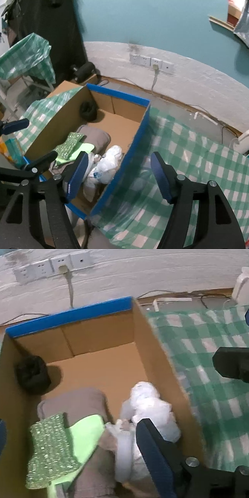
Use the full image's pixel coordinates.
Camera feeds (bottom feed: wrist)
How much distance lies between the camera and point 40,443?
0.844 ft

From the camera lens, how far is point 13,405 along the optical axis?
27.0 cm

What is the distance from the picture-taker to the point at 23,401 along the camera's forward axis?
1.005 feet

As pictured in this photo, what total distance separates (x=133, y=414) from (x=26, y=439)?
0.173 m

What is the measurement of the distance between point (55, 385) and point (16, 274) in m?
0.662

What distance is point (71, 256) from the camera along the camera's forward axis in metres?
0.723

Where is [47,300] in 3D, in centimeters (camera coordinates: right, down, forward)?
(-35.7, -35.2, 87.4)

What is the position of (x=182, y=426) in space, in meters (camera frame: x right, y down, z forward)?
(0.072, 0.062, 0.230)

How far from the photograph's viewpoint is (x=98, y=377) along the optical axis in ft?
1.197

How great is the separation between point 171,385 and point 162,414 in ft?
0.134

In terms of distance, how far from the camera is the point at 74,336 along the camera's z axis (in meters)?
0.349

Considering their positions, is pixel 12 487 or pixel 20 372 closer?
pixel 12 487

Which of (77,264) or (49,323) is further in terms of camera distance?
(77,264)

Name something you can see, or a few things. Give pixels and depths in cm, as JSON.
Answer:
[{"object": "sparkly green cloth", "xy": [53, 451], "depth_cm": 23.8}, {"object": "cardboard box", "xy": [162, 356], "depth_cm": 26.0}]

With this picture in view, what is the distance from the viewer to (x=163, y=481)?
8.1cm

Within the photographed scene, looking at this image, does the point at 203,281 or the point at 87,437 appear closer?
the point at 87,437

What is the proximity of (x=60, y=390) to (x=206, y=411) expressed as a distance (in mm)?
254

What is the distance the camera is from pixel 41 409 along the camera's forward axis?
30.6 centimetres
